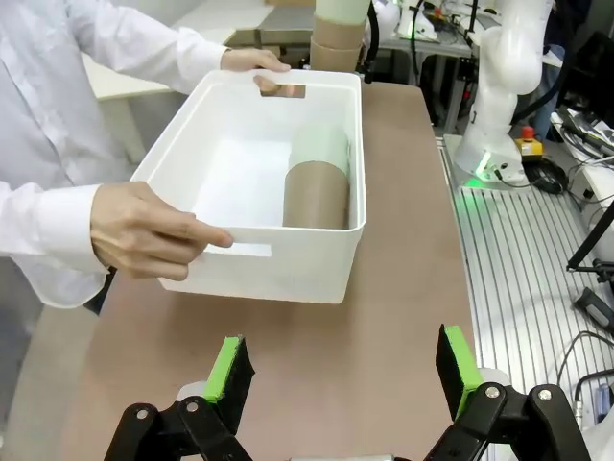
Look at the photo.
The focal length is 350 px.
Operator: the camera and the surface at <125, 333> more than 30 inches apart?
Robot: No
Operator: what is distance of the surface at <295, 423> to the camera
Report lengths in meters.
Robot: Estimated at 0.410 meters.
